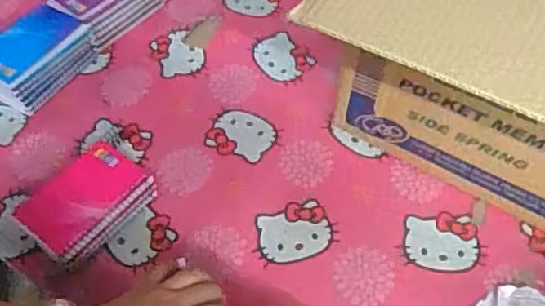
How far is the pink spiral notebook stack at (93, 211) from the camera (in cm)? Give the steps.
Opposite edges: (38, 245), (132, 161)
Actual size: about 14.0 cm
Size in the image = sqrt((132 - 38)^2 + (245 - 161)^2) = 126 px
Focal length: about 630 px
Depth = focal length * actual size / size in the image = 630 * 14.0 / 126 = 70.0 cm
